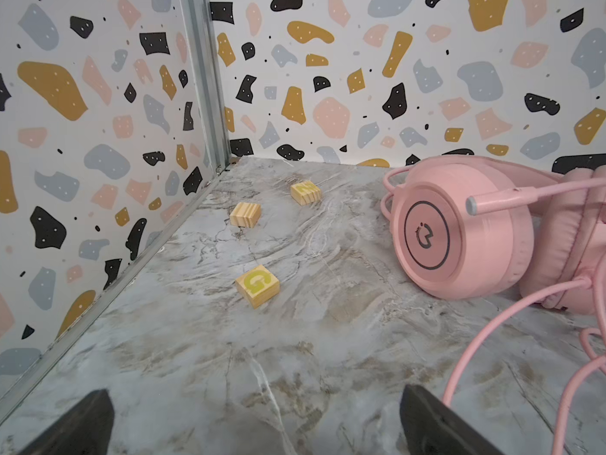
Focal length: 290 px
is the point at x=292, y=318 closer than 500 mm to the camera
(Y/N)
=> Y
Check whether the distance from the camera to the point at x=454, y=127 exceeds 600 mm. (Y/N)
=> N
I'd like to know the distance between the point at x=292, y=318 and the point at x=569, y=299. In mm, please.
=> 192 mm
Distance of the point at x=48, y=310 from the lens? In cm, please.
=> 26.0 cm
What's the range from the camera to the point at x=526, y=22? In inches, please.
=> 15.3 in
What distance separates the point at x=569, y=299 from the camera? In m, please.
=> 0.228 m
